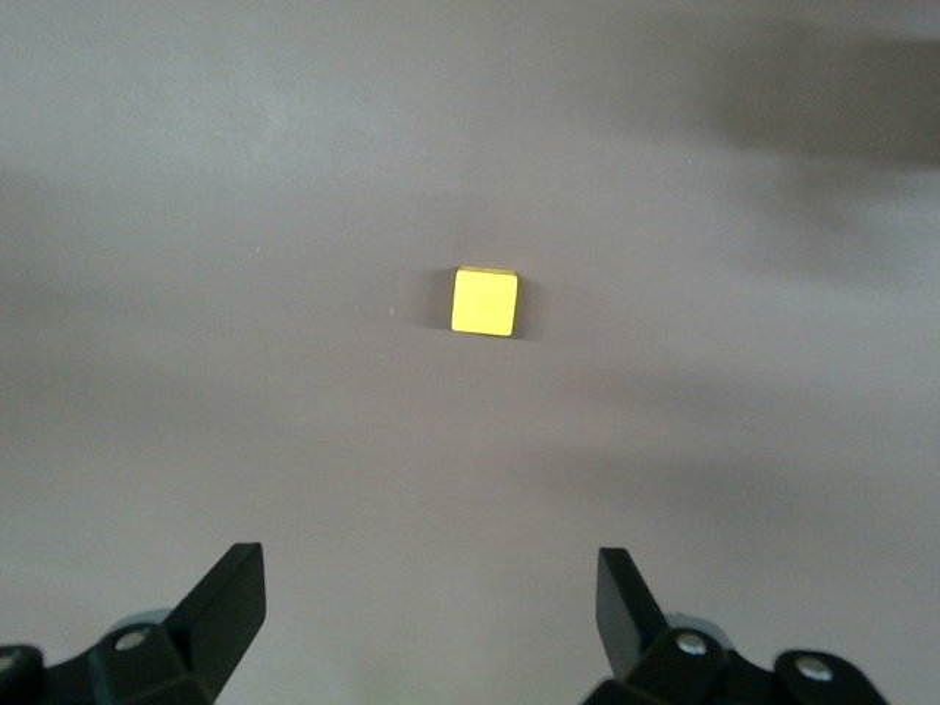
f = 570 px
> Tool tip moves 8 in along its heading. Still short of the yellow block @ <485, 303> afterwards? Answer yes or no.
Yes
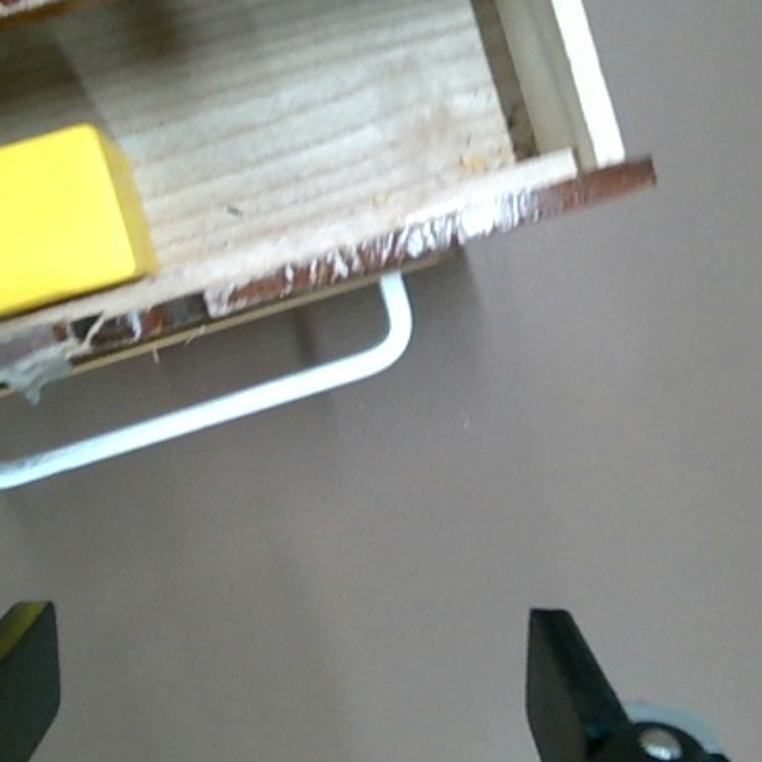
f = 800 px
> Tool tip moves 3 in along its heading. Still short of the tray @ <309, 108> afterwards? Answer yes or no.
Yes
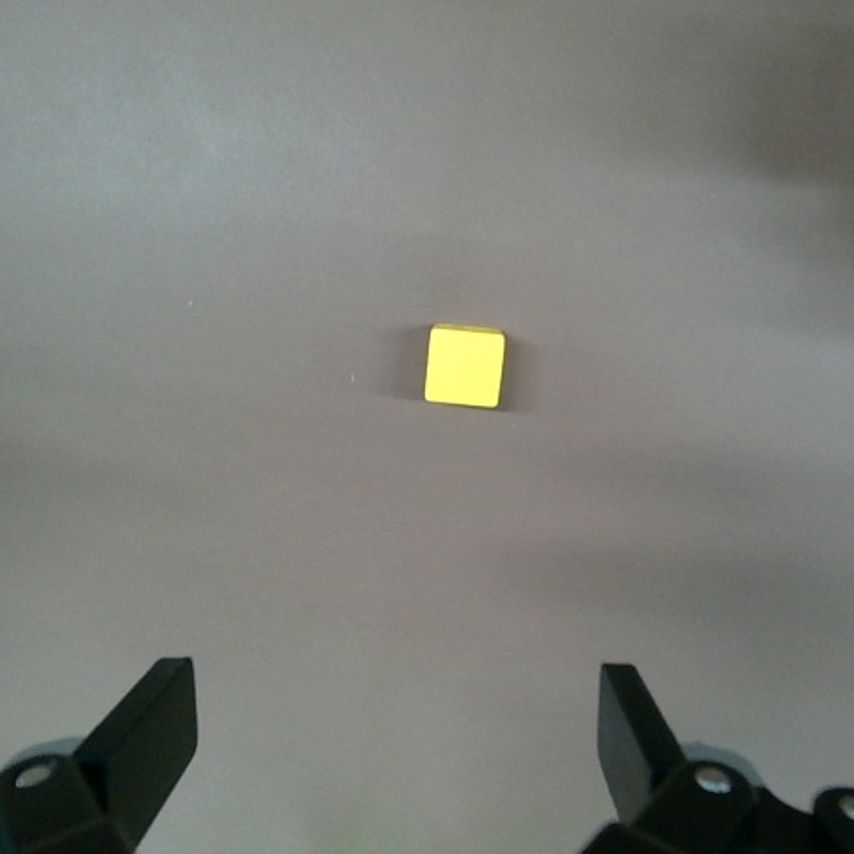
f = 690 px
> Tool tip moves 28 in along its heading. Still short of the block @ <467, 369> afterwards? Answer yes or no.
No
